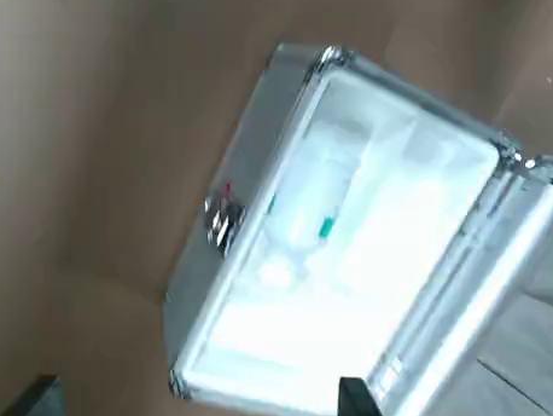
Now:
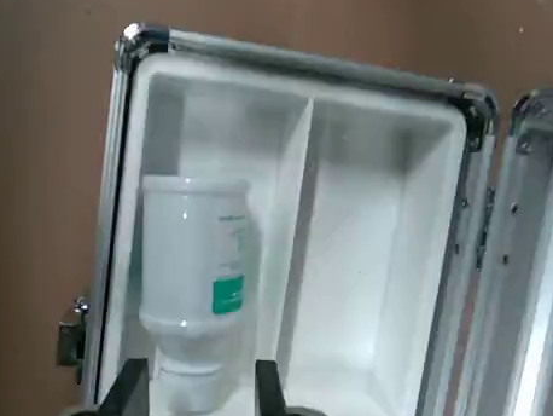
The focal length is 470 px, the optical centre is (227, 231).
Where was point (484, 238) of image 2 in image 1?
[481, 233]
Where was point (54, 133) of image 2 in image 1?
[197, 63]
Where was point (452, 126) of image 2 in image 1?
[489, 159]
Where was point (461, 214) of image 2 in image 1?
[473, 214]
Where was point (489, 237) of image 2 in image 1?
[484, 233]
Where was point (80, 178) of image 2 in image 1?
[205, 103]
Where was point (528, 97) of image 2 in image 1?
[539, 158]
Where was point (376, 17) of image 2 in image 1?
[454, 41]
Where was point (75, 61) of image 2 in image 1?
[229, 10]
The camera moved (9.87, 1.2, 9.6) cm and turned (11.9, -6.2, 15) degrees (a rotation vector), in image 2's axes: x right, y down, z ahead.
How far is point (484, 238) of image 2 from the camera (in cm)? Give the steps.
In image 1: (481, 233)
Lens distortion: small
Corrected for the turn = (481, 233) rotated by (-11.9, 6.2, -15) degrees = (557, 256)
Parallax in x = 557 - 484 = 73 px
Pixels from centre = 557 - 227 = 330 px
Depth = (focal length * move right - pixels from centre * move ahead) / parallax = (470 * 9.87 - 330 * 9.6) / 73 = (4638.9 - 3168) / 73 = 1470.9 / 73 = 20.1 cm
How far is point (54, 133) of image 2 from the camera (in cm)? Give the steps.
In image 1: (197, 63)
Lens distortion: small
Corrected for the turn = (197, 63) rotated by (-11.9, 6.2, -15) degrees = (220, 173)
Parallax in x = 220 - 54 = 166 px
Pixels from centre = 220 - 227 = -7 px
Depth = (focal length * move right - pixels from centre * move ahead) / parallax = (470 * 9.87 - (-7) * 9.6) / 166 = (4638.9 - (-67.2)) / 166 = 4706.1 / 166 = 28.4 cm
